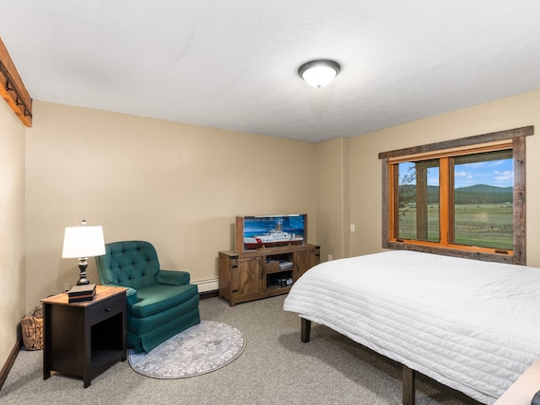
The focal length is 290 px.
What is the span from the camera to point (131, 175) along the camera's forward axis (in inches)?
146

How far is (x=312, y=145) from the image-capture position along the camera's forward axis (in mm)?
5379

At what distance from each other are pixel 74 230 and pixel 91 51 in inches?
55.6

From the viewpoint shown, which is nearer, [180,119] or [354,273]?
[354,273]

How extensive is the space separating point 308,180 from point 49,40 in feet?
13.2

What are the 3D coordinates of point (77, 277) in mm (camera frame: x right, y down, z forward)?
(-2173, 846, 3331)

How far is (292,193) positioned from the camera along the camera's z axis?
514 cm

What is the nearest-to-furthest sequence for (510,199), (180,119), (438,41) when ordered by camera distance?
(438,41), (510,199), (180,119)

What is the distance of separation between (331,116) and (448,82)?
1.35 metres

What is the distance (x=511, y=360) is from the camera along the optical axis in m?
1.46

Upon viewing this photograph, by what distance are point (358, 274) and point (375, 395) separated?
34.0 inches

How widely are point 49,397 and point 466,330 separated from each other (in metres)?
2.77

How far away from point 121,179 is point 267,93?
82.1 inches

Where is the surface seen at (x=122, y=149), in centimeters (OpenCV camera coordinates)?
(-182, -66, 365)

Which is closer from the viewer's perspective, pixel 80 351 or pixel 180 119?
pixel 80 351

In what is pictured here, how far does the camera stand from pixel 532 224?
2965mm

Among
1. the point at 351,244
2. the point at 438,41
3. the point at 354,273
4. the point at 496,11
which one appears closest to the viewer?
the point at 496,11

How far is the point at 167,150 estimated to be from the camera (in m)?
3.96

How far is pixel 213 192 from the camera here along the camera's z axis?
14.2 ft

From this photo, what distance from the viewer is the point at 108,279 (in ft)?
9.56

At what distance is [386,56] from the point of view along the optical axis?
2251 mm

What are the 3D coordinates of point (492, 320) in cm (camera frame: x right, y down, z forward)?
(121, 64, 160)

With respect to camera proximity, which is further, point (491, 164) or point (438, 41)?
point (491, 164)
